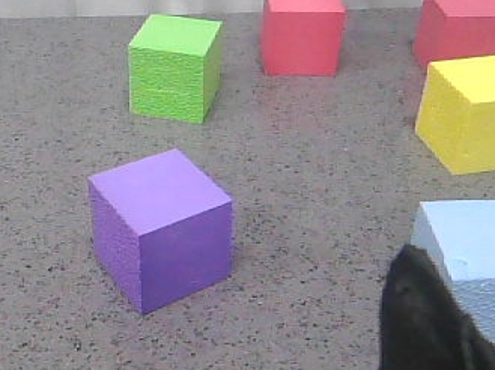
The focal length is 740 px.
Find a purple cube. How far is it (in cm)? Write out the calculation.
Pixel: (160, 211)
Opposite edges: (141, 159), (186, 293)
Size in the image = sqrt((186 - 141)^2 + (293 - 159)^2) = 141 px
True size ≈ 8.1 cm
Distance from the camera = focal length * true size / size in the image = 740 * 8.1 / 141 = 42.5 cm
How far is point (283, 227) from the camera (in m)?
0.474
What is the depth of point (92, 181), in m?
0.413
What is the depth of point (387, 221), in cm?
47.9
